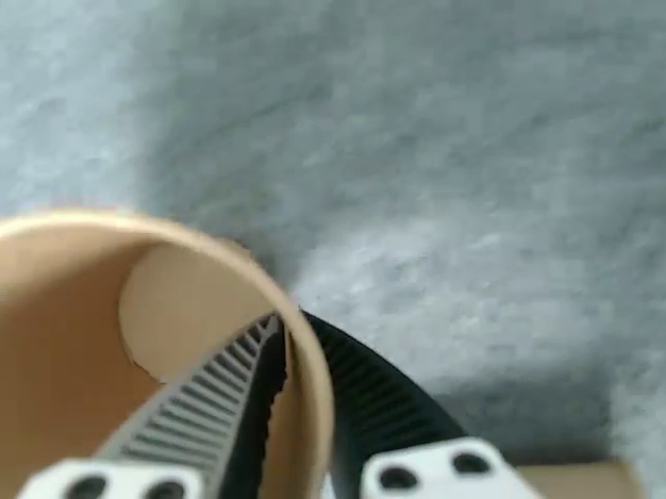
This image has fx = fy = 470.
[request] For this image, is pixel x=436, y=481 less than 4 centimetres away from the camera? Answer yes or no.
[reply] No.
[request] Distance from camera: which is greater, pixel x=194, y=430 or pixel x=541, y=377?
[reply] Pixel x=541, y=377.
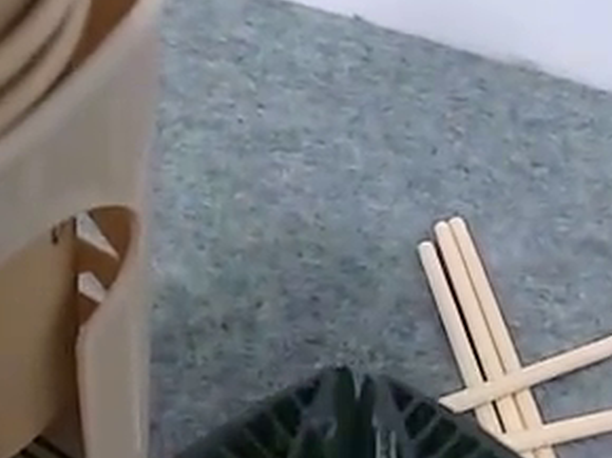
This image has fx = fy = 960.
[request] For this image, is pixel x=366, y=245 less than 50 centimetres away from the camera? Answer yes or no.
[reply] Yes.
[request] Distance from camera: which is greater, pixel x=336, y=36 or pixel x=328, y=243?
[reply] Pixel x=336, y=36.
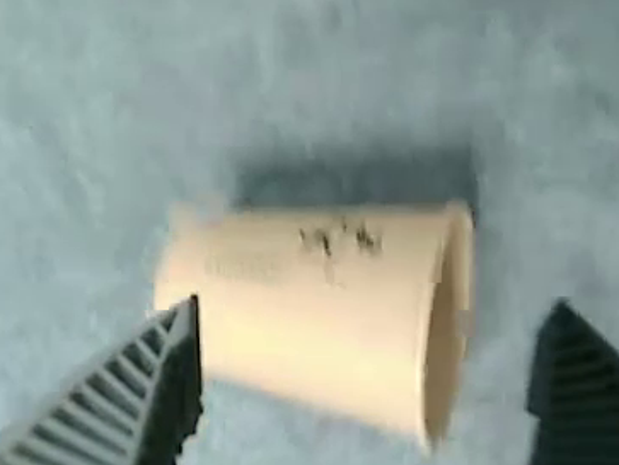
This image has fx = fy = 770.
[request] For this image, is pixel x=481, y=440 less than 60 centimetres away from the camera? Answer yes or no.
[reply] Yes.
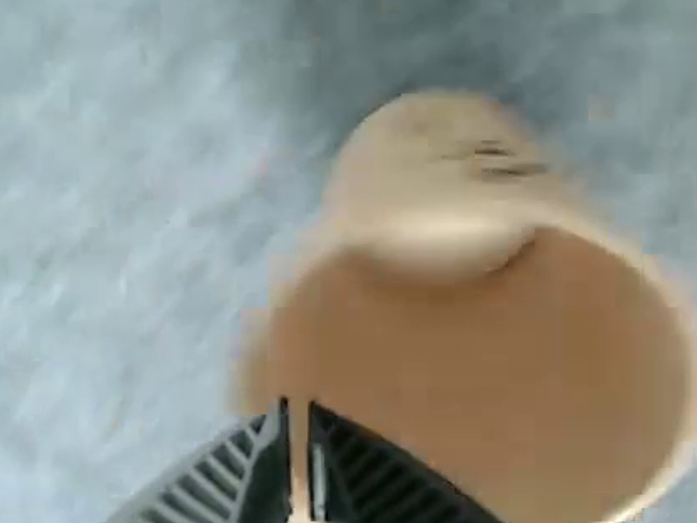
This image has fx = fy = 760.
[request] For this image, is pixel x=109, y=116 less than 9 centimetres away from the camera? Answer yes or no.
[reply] No.
